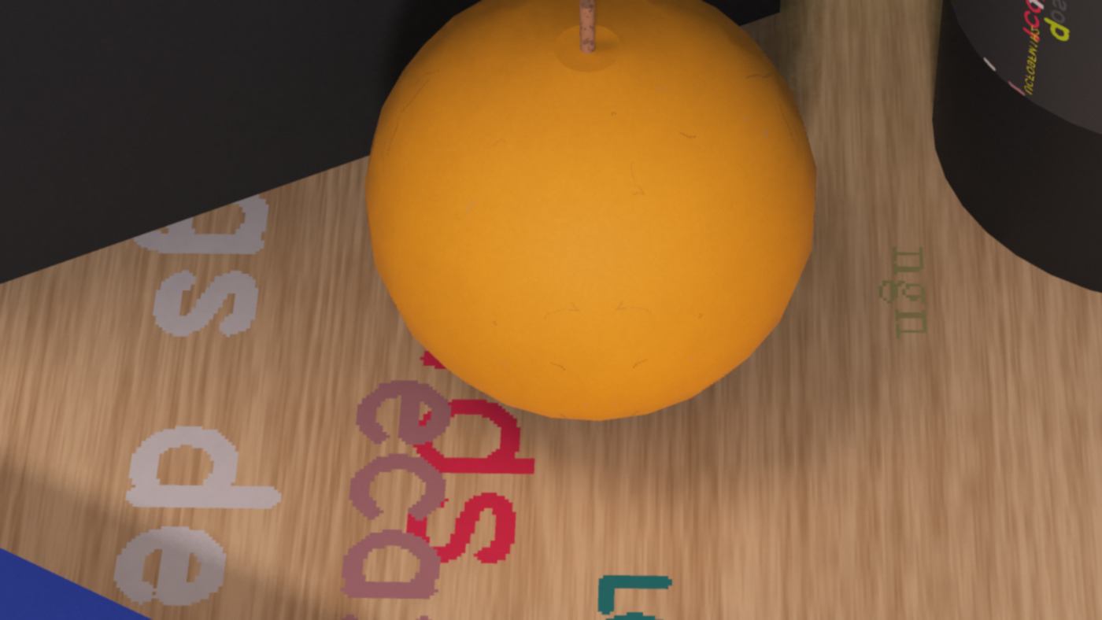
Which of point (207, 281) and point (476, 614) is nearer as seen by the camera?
point (476, 614)

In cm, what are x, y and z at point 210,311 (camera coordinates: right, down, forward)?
(-6.2, 0.0, 61.4)

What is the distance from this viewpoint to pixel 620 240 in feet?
1.786

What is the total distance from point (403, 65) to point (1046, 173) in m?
0.121

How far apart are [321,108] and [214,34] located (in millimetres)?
33

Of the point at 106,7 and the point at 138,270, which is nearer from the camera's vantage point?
the point at 106,7

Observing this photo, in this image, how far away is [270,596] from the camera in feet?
1.876

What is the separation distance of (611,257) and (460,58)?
0.044 m

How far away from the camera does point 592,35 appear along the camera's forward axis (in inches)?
21.70

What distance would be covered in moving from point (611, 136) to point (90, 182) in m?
0.114

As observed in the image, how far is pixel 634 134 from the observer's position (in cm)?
54.6

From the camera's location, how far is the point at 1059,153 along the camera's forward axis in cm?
59.2

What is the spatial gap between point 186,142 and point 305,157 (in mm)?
26

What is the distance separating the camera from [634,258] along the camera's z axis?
0.545 meters

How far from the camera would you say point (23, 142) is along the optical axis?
0.597 m

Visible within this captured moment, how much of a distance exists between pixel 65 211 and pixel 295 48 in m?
0.052

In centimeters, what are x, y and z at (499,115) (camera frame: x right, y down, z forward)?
(-0.8, -3.2, 55.0)

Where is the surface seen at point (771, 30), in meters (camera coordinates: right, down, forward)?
(0.043, -0.055, 0.658)

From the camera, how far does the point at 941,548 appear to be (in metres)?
0.575

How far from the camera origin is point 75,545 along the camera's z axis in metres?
0.580
